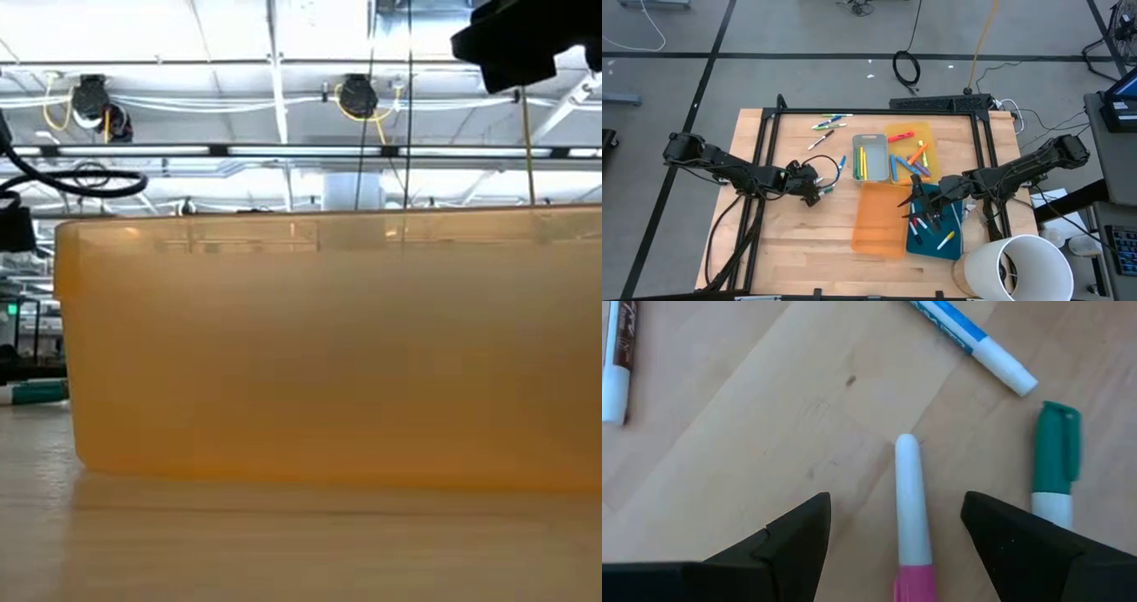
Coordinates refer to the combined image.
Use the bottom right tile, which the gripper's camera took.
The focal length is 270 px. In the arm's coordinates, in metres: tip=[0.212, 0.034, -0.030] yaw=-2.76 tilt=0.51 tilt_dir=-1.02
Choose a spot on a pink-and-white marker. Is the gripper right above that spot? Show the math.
Pink-and-white marker: at (911, 509)
Going straight down, the gripper lands at: (896, 501)
Offset right in the picture ≈ 0.005 m
Offset up in the picture ≈ -0.002 m
Picture right, in the arm's axes = (cos(yaw), sin(yaw)) = (cos(-2.76), sin(-2.76)) = (-0.928, -0.372)
Picture up, in the arm's axes = (-sin(yaw), cos(yaw)) = (0.372, -0.928)
Move = offset right · picture right + offset up · picture up = 0.005 · (-0.928, -0.372) + (-0.002) · (0.372, -0.928) = (-0.005, 0.000) m
Goal = tip + move = (0.212, 0.034) + (-0.005, 0.000) = (0.207, 0.034) m
Length of the move = √((-0.005)² + 0.000²) = 0.005 m
Lined up (within 0.02 m)? 0.005 < 0.02, so yes
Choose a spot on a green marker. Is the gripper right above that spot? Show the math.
Green marker: at (1055, 464)
Going straight down, the gripper lands at: (896, 501)
Offset right in the picture ≈ 0.049 m
Offset up in the picture ≈ 0.013 m
Picture right, in the arm's axes = (cos(yaw), sin(yaw)) = (cos(-2.76), sin(-2.76)) = (-0.928, -0.372)
Picture up, in the arm's axes = (-sin(yaw), cos(yaw)) = (0.372, -0.928)
Move = offset right · picture right + offset up · picture up = 0.049 · (-0.928, -0.372) + 0.013 · (0.372, -0.928) = (-0.041, -0.030) m
Goal = tip + move = (0.212, 0.034) + (-0.041, -0.030) = (0.171, 0.004) m
Length of the move = √((-0.041)² + (-0.030)²) = 0.051 m
Lined up (within 0.02 m)? 0.051 ≥ 0.02, so no
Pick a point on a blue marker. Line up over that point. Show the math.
Blue marker: at (969, 339)
Going straight down, the gripper lands at: (896, 501)
Offset right in the picture ≈ 0.026 m
Offset up in the picture ≈ 0.056 m
Picture right, in the arm's axes = (cos(yaw), sin(yaw)) = (cos(-2.76), sin(-2.76)) = (-0.928, -0.372)
Picture up, in the arm's axes = (-sin(yaw), cos(yaw)) = (0.372, -0.928)
Move = offset right · picture right + offset up · picture up = 0.026 · (-0.928, -0.372) + 0.056 · (0.372, -0.928) = (-0.003, -0.062) m
Goal = tip + move = (0.212, 0.034) + (-0.003, -0.062) = (0.209, -0.028) m
Length of the move = √((-0.003)² + (-0.062)²) = 0.062 m
Already lined up (within 0.02 m)? 0.062 ≥ 0.02, so no
